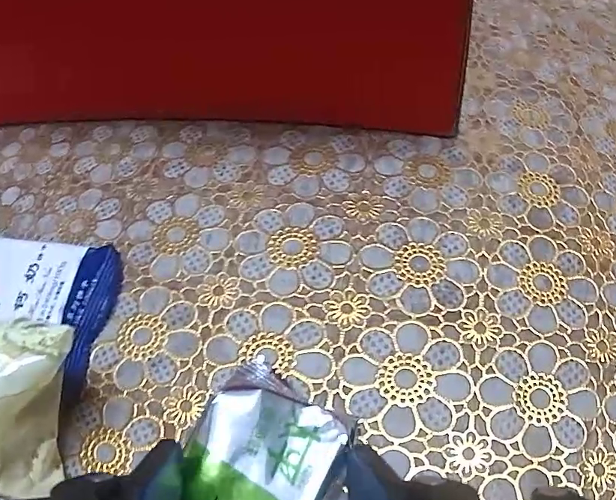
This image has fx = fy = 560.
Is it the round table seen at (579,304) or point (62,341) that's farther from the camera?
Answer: round table seen at (579,304)
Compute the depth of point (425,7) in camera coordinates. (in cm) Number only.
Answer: 18
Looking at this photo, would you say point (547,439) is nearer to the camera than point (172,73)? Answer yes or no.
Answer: yes
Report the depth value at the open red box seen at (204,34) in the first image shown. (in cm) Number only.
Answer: 21
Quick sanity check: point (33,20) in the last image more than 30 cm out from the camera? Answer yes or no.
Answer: no
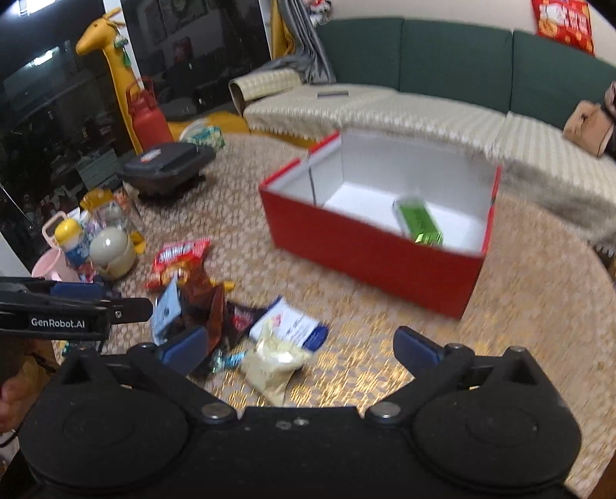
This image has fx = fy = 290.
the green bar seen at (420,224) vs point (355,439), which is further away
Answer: green bar seen at (420,224)
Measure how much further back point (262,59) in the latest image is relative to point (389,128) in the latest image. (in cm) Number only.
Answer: 74
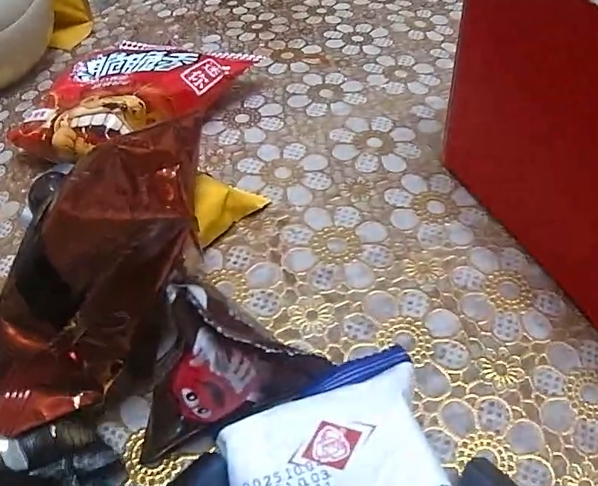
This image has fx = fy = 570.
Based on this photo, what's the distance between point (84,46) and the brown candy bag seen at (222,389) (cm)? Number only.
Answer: 30
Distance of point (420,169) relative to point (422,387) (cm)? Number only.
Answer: 11
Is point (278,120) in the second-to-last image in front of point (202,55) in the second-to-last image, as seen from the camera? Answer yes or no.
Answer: yes
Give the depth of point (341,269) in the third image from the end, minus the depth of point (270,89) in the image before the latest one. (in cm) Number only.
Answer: -128
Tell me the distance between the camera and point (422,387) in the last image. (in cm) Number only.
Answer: 17
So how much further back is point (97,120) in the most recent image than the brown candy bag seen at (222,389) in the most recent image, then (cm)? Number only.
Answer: 8
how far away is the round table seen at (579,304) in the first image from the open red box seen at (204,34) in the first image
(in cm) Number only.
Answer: 18
